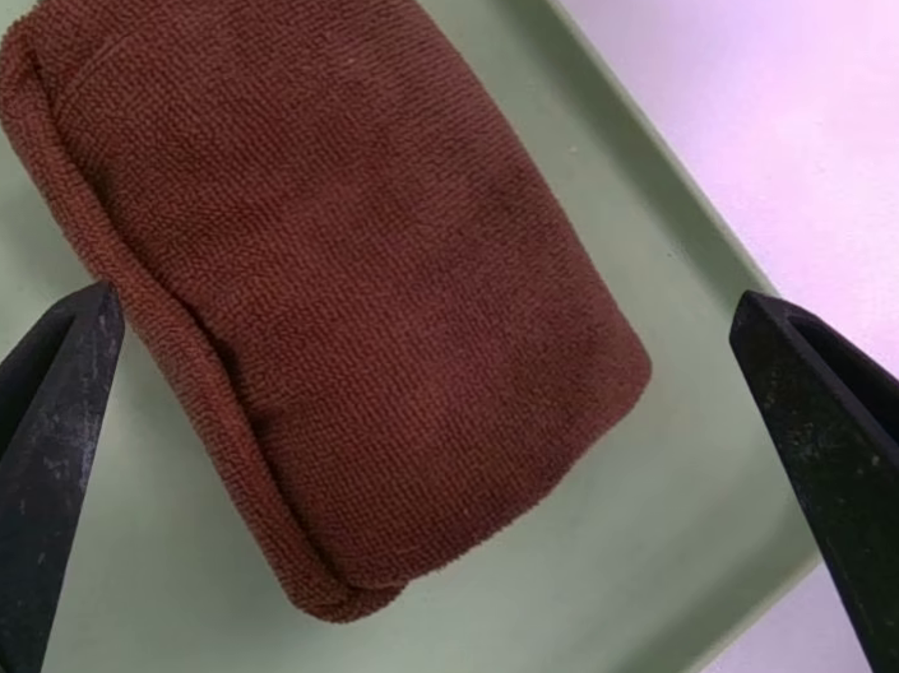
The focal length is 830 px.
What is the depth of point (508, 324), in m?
0.145
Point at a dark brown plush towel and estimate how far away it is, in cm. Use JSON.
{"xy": [269, 149], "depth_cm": 13.3}
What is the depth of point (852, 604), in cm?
9.3
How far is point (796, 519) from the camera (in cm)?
20.6
